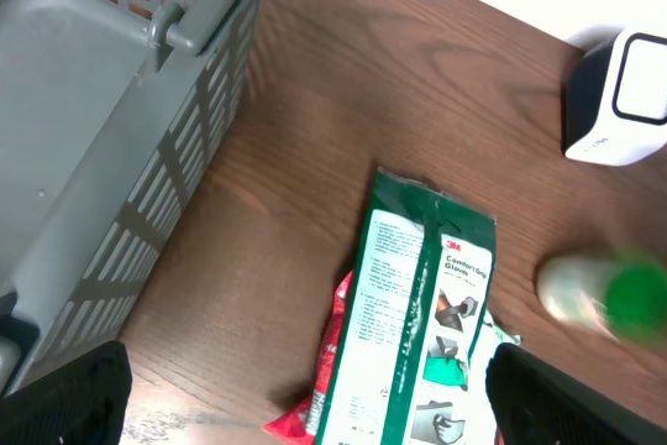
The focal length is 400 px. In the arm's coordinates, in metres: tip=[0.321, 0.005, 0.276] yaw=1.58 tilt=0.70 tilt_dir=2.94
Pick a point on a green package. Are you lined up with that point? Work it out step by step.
Green package: pixel (397, 401)
Spot straight below the gripper: (248, 327)
Offset right in the image ≈ 0.122 m
Offset up in the image ≈ -0.057 m
Image right, in the arm's axes = (cos(yaw), sin(yaw)) = (cos(1.58), sin(1.58)) = (-0.009, 1.000)
Image up, in the arm's axes = (-sin(yaw), cos(yaw)) = (-1.000, -0.009)
Move = offset right × image right + offset up × image up = 0.122 × (-0.009, 1.000) + (-0.057) × (-1.000, -0.009) = (0.056, 0.123) m
Goal = tip + move = (0.321, 0.005) + (0.056, 0.123) = (0.377, 0.128) m
Distance to move = √(0.056² + 0.123²) = 0.135 m
Lined up (within 0.02 m)? 0.135 ≥ 0.02, so no
